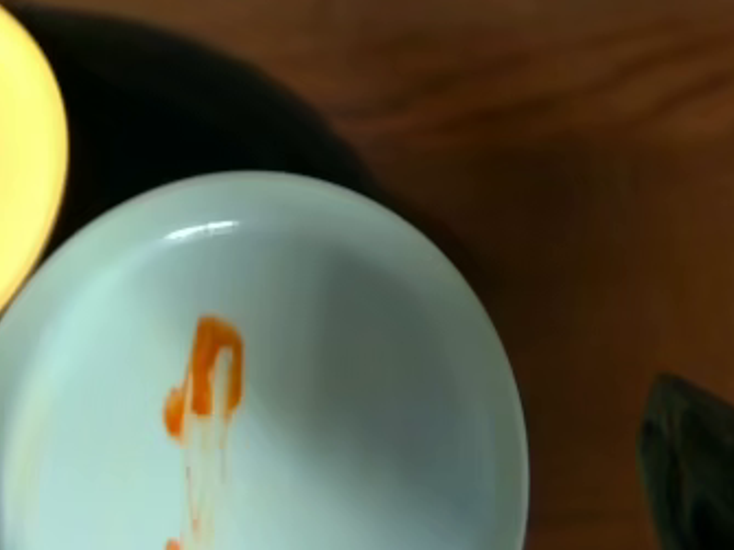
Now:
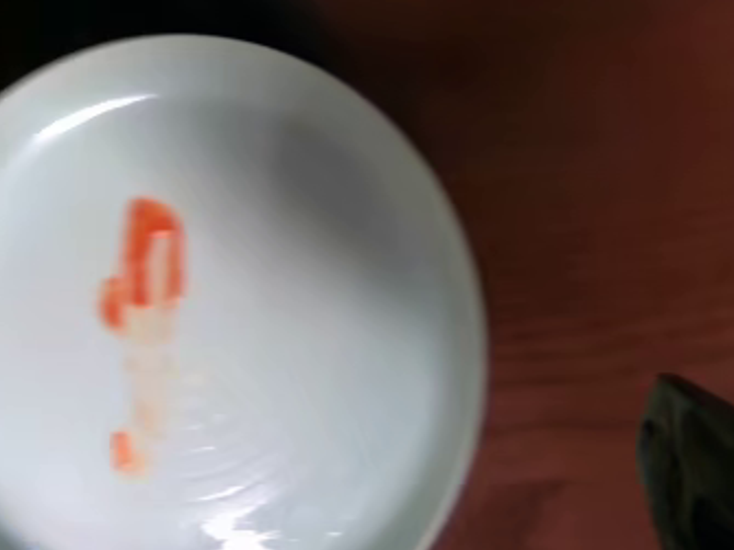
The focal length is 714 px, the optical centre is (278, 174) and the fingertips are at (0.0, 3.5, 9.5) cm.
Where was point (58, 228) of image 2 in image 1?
[132, 340]
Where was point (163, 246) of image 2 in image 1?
[226, 360]
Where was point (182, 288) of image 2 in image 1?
[240, 400]
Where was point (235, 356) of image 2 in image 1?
[288, 469]
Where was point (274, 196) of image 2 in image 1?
[329, 319]
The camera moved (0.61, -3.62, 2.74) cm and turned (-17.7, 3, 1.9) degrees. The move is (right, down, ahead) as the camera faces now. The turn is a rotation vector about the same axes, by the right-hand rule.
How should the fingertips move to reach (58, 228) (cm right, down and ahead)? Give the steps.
Match in image 1: (132, 340)
Lens distortion: small
Without the rotation = (132, 340) rotated by (17.7, -3, -1.9) degrees = (98, 122)
Disparity in y = 122 - 228 = -106 px
Pixels from centre = 122 - 174 = -52 px
Depth = (focal length * move down - pixels from centre * move ahead) / disparity = (714 * (-3.62) - (-52) * 2.74) / (-106) = (-2584.68 - (-142.48)) / (-106) = -2442.2 / (-106) = 23.0 cm
Right of the camera = (x - centre x) * depth / focal length = (58 - 278) * 23.0 / 714 = -7.1 cm
Down from the camera = (y - centre y) * depth / focal length = (228 - 174) * 23.0 / 714 = 1.7 cm
Offset = (right, down, depth) - fingertips = (-7.1, 1.7, 23.0) - (0.0, 3.5, 9.5) = (-7.1, -1.8, 13.5) cm
Between the fingers? no
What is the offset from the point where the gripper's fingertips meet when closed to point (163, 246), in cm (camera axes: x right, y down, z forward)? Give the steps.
Match in image 1: (226, 360)
Lens distortion: small
Without the rotation = (226, 360) rotated by (17.7, -3, -1.9) degrees = (193, 138)
Disparity in y = 138 - 246 = -108 px
Pixels from centre = 138 - 174 = -36 px
Depth = (focal length * move down - pixels from centre * move ahead) / disparity = (714 * (-3.62) - (-36) * 2.74) / (-108) = (-2584.68 - (-98.64)) / (-108) = -2486.04 / (-108) = 23.0 cm
Right of the camera = (x - centre x) * depth / focal length = (163 - 278) * 23.0 / 714 = -3.7 cm
Down from the camera = (y - centre y) * depth / focal length = (246 - 174) * 23.0 / 714 = 2.3 cm
Offset = (right, down, depth) - fingertips = (-3.7, 2.3, 23.0) - (0.0, 3.5, 9.5) = (-3.7, -1.2, 13.5) cm
Between the fingers? no
